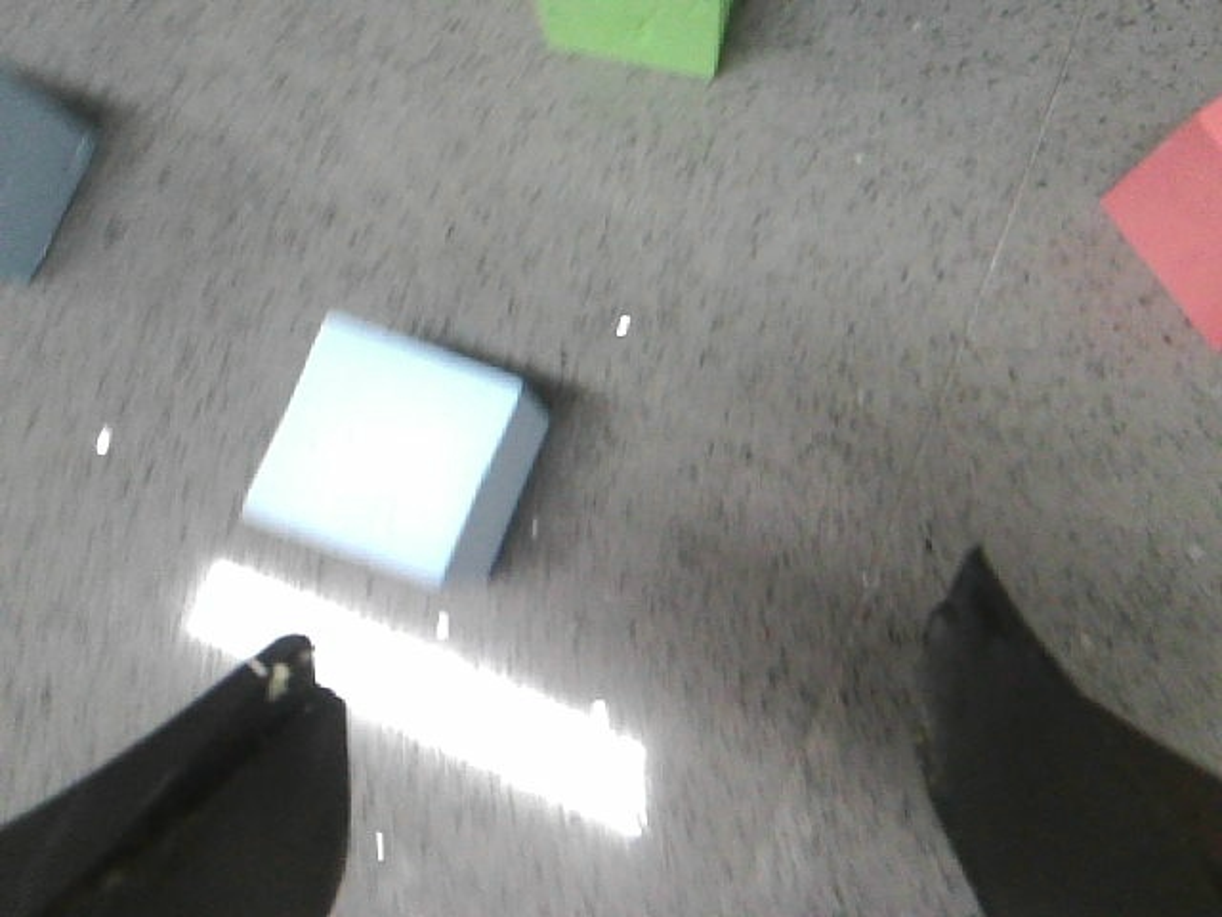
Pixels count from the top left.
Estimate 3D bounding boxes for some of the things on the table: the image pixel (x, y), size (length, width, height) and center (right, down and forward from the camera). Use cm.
light blue cube: [392, 453]; [6.1, 6.0, 6.1]; [-5.7, 0.2, 28.0] cm

